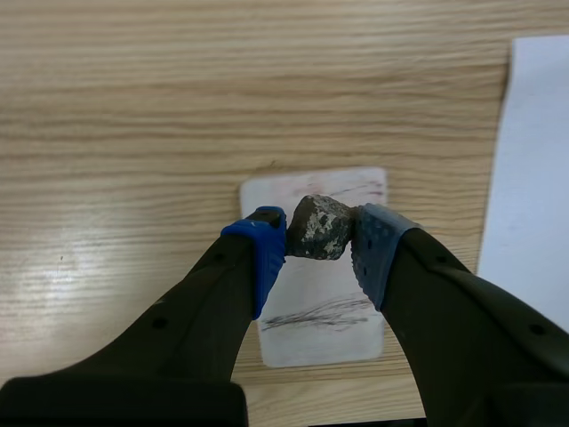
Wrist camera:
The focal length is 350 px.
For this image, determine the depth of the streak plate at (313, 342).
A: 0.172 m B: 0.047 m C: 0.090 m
A
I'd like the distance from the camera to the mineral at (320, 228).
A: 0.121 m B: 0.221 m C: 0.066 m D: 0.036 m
A
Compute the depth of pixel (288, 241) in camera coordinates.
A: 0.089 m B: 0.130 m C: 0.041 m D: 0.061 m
B
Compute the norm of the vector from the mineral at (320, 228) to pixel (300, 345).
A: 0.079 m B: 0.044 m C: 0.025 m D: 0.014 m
A
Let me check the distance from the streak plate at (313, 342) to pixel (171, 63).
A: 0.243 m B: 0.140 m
B
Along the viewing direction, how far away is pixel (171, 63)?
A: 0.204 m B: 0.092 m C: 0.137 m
C
